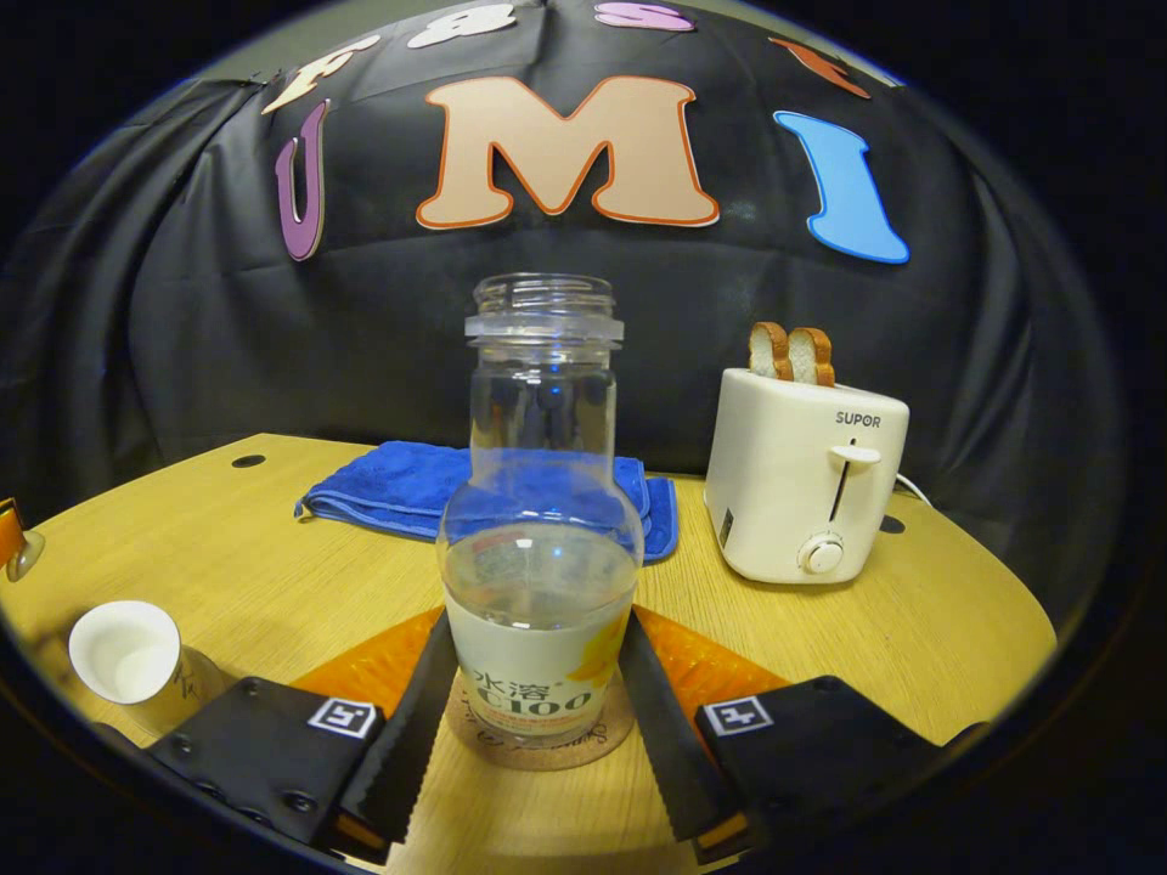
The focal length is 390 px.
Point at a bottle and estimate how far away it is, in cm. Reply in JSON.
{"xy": [539, 545], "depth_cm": 9.3}
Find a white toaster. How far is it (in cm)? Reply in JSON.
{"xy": [810, 439], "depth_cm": 19.7}
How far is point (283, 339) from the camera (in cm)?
51.6
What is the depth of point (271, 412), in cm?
58.3
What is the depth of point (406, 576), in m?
0.246
